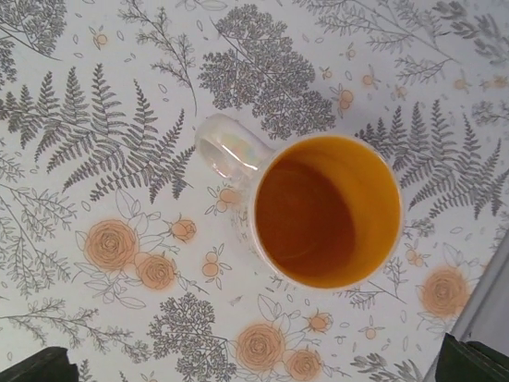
> The small handle doesn't move. Which direction in the frame, up or down, does the mug have to travel to reach it?
up
> I need the small handle at the mug. Do I move it left or right in the picture?
right
> Would the fingertips move past the mug with the gripper advancing 0.09 m?
No
